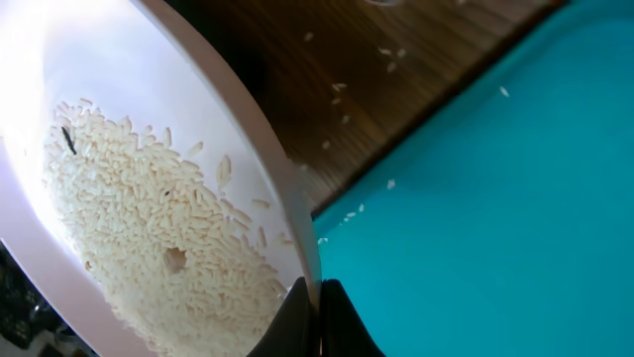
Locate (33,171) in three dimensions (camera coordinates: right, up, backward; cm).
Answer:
(-14.1, 0.4, -15.8)

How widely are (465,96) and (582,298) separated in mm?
161

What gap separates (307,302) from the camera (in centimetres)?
7.6

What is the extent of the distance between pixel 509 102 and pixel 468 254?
0.107 metres

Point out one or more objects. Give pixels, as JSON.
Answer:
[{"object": "white bowl", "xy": [198, 89]}]

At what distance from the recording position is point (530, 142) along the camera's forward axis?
19.2 cm

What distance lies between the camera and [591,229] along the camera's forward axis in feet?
0.654

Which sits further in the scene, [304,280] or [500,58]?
[500,58]

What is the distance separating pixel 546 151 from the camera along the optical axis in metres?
0.191

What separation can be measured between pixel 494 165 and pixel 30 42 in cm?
24.5

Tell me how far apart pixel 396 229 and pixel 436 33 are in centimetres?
13.3

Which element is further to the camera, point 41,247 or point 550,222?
point 550,222

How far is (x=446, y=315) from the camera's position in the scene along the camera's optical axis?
25.2 cm

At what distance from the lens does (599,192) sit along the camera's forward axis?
19.1 centimetres

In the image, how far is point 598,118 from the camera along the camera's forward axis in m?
0.178

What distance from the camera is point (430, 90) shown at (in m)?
0.201

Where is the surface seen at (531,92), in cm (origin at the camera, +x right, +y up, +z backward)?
(12.2, 5.0, -18.3)

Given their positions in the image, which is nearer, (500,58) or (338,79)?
(500,58)
